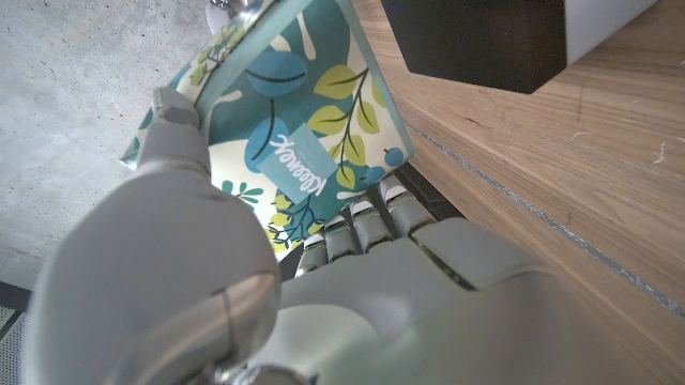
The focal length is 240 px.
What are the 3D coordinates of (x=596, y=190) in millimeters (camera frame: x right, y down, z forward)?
(262, -7, 242)

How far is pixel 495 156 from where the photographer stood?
14.72 inches

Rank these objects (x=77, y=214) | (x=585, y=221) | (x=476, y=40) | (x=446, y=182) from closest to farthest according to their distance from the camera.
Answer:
1. (x=476, y=40)
2. (x=585, y=221)
3. (x=446, y=182)
4. (x=77, y=214)

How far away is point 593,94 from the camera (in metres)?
0.194

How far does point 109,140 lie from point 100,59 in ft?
0.775

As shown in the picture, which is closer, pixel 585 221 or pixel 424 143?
pixel 585 221

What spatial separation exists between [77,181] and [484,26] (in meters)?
1.250

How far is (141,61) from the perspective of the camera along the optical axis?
0.735 m

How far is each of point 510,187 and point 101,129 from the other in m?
1.161

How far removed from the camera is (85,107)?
2.514 feet

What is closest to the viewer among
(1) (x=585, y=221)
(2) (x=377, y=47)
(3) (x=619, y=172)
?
(3) (x=619, y=172)

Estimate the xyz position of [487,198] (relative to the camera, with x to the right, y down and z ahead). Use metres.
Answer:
(0.304, 0.000, 0.484)

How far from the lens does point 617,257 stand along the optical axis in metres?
0.269

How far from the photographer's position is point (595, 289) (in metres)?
0.337

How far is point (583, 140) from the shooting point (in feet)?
0.736

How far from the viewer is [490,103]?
313 millimetres

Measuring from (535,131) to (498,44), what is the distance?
0.586 ft

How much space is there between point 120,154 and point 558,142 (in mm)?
1162

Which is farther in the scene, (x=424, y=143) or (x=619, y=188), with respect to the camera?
(x=424, y=143)

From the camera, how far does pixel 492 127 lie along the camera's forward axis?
1.108ft

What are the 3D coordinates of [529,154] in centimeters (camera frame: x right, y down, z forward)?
(24.1, -5.0, 30.1)

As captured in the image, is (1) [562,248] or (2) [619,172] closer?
(2) [619,172]

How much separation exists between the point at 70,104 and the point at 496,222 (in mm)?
1250
